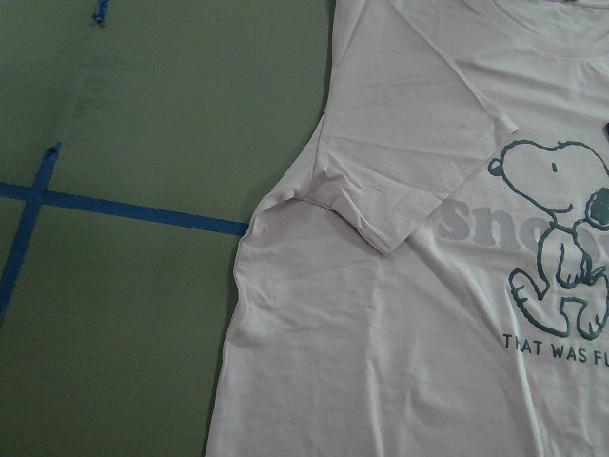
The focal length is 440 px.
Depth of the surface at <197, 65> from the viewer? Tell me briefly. 353 mm from the camera.
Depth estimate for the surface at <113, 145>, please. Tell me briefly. The camera is 323 mm from the surface at <113, 145>.
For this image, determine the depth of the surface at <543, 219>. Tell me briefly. Close to 359 mm.
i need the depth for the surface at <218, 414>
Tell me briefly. Around 280 mm.
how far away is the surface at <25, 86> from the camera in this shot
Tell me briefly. 326 mm or so.
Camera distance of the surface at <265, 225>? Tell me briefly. Close to 320 mm.
